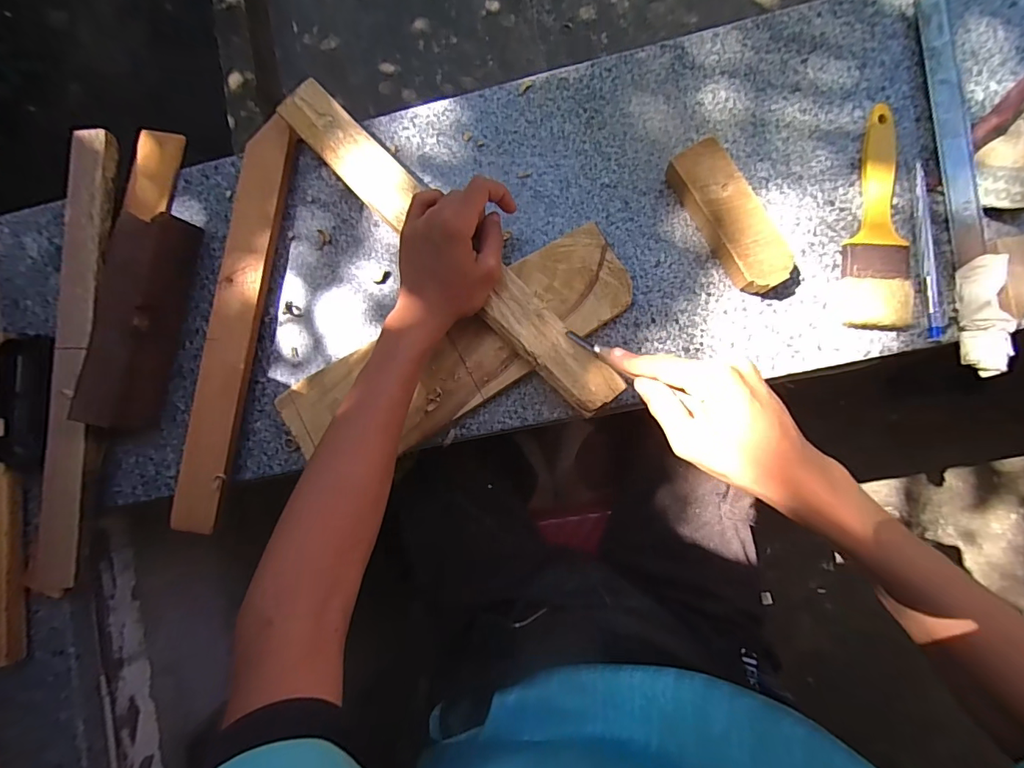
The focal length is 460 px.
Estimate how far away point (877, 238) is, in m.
0.352
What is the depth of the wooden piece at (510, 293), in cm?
36.5
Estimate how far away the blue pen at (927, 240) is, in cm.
35.5
